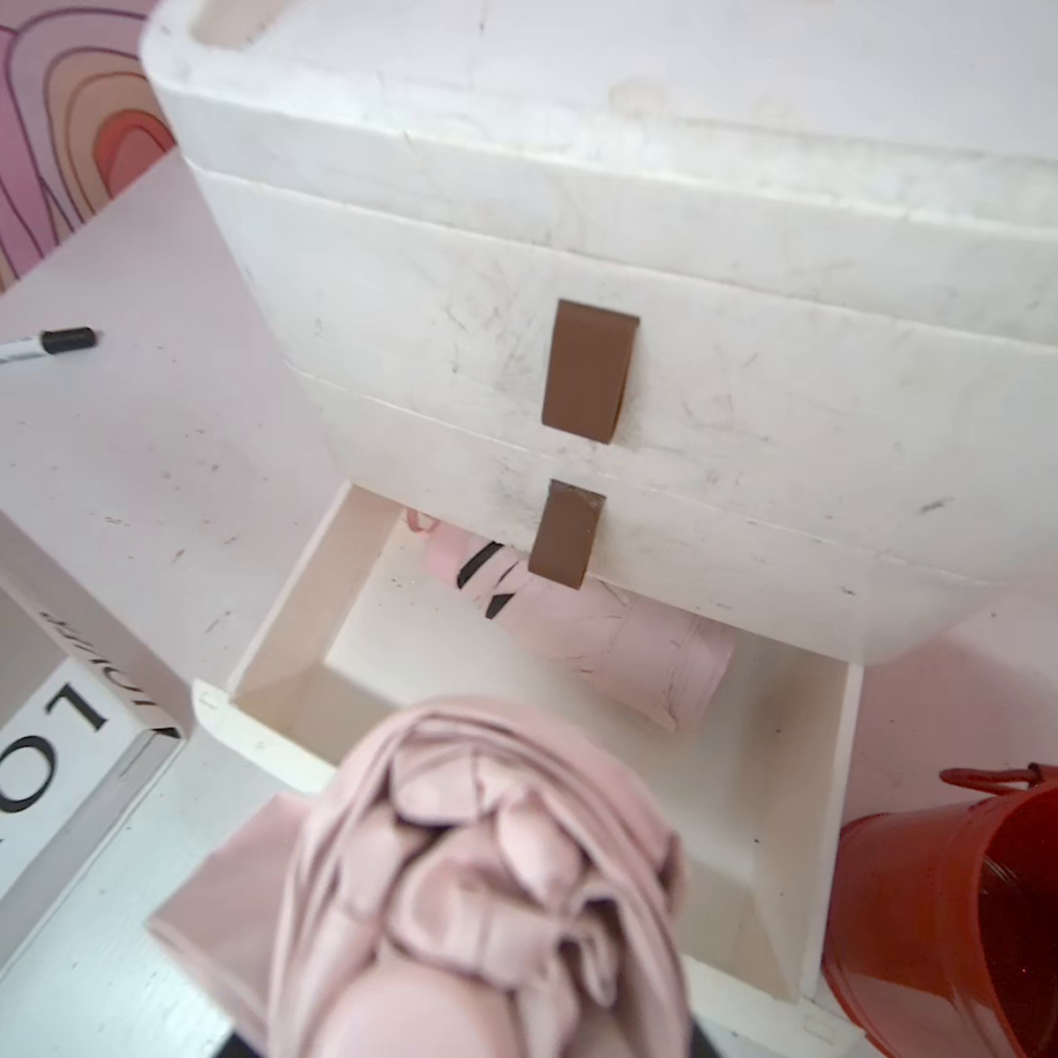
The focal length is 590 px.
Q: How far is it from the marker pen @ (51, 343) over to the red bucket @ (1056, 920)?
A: 68.1 cm.
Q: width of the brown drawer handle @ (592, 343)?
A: 2.0 cm.
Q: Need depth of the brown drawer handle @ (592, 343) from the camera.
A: 14.9 cm.
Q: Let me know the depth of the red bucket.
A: 23.8 cm.
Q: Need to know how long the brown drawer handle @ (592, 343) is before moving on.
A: 3.4 cm.
